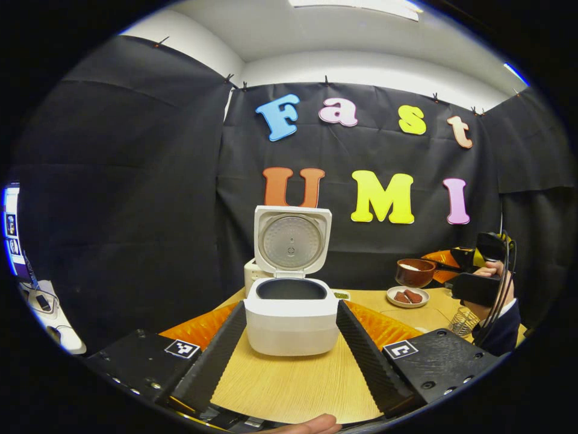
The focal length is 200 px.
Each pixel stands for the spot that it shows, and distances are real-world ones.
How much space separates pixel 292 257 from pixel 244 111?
3.294ft

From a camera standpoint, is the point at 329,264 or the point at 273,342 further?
the point at 329,264

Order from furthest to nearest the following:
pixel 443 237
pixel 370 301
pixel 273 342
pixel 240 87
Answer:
pixel 240 87, pixel 443 237, pixel 370 301, pixel 273 342

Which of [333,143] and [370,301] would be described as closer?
[370,301]

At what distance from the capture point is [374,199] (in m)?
0.861

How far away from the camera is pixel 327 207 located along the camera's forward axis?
0.904m

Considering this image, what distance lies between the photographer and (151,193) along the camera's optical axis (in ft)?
2.079

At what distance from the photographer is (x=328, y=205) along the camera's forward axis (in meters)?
0.903

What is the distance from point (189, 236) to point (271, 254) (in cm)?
46.2

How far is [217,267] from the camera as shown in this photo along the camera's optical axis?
93.1 centimetres

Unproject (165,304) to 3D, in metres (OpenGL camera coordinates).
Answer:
(-0.564, -0.436, -0.647)

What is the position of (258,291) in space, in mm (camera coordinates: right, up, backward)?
(-82, -220, -465)

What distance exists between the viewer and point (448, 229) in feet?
2.453

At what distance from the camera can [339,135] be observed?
35.37 inches

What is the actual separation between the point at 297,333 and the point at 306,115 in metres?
1.097

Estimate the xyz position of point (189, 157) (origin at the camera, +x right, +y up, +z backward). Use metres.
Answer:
(-0.472, 0.320, -0.780)

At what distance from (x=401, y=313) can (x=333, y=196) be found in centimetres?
65.3

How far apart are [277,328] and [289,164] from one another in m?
0.836

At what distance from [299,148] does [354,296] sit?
0.836 metres

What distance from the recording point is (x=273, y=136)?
965mm

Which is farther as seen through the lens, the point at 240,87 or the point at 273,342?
the point at 240,87

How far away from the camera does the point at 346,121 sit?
34.80 inches

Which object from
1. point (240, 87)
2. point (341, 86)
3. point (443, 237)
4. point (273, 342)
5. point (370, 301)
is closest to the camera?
point (273, 342)
